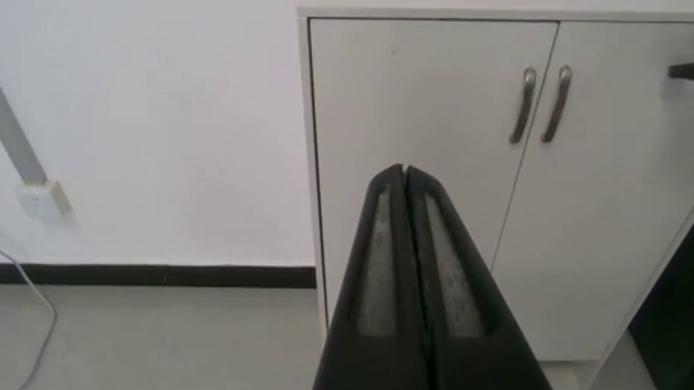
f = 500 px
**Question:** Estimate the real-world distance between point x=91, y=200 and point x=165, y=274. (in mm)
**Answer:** That's roughly 265 mm.

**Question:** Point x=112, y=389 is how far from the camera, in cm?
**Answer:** Around 114.4 cm.

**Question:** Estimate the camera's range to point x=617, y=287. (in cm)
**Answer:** Approximately 85.3 cm.

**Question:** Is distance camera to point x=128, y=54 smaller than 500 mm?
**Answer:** no

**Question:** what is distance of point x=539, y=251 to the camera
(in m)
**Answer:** 0.796 m or so.

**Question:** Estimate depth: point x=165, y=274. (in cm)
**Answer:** Estimated at 130.5 cm.

